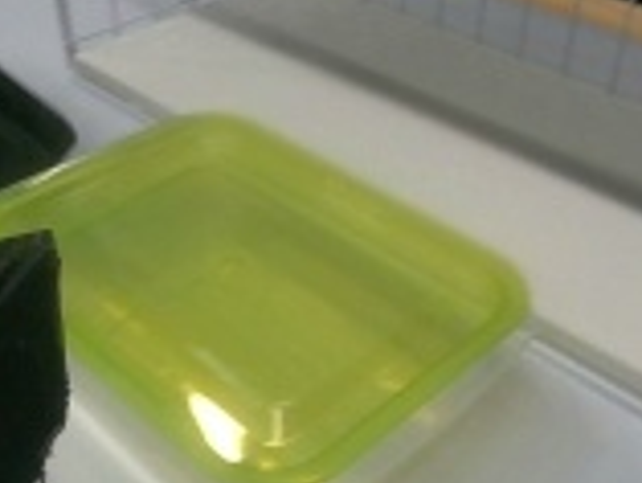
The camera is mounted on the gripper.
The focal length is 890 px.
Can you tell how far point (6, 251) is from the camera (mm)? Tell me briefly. Maybe 86 mm.
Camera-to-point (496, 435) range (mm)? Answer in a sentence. That's 270 mm.
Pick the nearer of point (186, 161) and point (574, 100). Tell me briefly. Point (186, 161), it seems.
